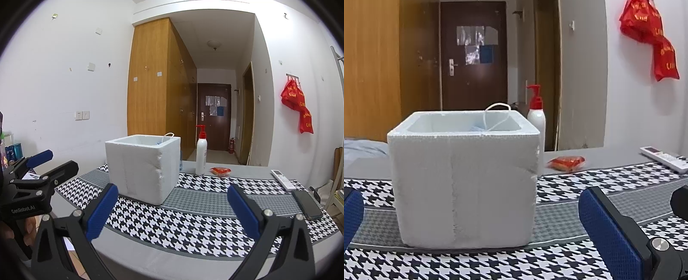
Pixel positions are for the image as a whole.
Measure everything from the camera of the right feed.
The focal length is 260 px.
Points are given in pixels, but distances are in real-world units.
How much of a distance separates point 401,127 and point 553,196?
1.011ft

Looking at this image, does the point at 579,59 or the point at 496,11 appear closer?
the point at 579,59

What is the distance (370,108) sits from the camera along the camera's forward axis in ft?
4.607

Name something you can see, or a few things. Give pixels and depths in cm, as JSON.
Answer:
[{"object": "white foam box", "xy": [464, 178], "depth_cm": 29.7}]

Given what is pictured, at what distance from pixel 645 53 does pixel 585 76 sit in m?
0.493

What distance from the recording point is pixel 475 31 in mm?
3751

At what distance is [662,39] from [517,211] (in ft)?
5.464

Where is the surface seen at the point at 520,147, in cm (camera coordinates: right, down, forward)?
(0.5, 0.8, 30.0)

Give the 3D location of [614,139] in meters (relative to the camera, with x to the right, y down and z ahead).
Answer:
(0.662, 0.007, 1.651)

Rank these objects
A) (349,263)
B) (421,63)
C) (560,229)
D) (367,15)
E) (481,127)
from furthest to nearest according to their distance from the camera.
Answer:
(421,63)
(367,15)
(481,127)
(560,229)
(349,263)

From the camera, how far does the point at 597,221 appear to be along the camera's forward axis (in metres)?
0.101

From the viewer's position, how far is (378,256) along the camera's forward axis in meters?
0.286

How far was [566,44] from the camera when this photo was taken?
2111 mm

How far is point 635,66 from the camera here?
5.090 feet

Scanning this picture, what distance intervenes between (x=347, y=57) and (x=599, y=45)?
1618 millimetres

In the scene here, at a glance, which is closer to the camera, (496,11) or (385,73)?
(385,73)

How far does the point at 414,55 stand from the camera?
1833 mm

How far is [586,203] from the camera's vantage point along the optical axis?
11.2 cm
